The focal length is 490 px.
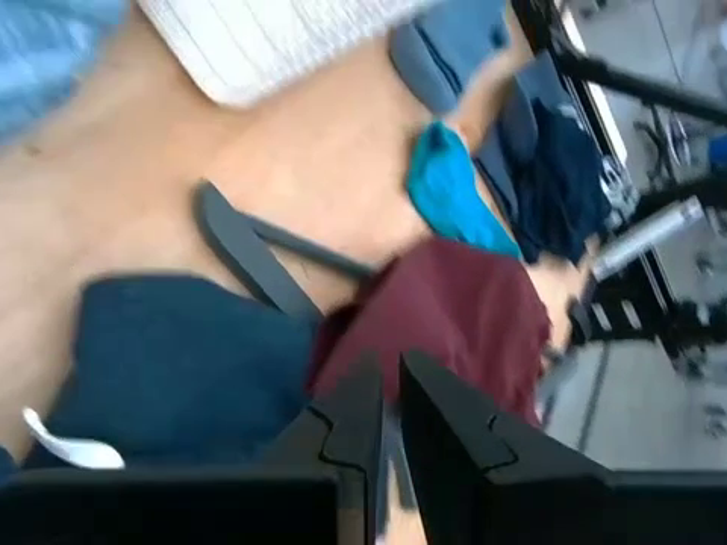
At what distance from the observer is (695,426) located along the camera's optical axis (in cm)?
382.6

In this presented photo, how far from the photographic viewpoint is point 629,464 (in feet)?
9.324

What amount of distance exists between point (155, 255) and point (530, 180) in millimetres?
368

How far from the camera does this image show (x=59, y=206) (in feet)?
0.687

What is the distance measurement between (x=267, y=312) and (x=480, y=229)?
0.793ft

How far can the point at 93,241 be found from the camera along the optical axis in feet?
0.714

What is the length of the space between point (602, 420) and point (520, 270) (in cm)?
269.3

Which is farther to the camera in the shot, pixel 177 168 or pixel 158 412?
pixel 177 168

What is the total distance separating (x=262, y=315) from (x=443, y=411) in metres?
0.188

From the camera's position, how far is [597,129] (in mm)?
679

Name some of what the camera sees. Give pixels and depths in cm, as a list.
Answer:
- navy cloth (187, 364): 21.8 cm

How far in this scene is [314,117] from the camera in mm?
327

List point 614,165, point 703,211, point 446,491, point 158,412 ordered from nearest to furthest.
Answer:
point 446,491 → point 158,412 → point 614,165 → point 703,211

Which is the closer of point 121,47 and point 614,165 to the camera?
point 121,47

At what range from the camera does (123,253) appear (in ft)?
0.742

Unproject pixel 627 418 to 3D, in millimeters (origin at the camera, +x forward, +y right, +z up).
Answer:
(2931, 1550, -861)

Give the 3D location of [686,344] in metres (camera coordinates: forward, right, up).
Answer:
(0.778, 0.500, -0.112)

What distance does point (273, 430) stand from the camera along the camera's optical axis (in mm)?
255
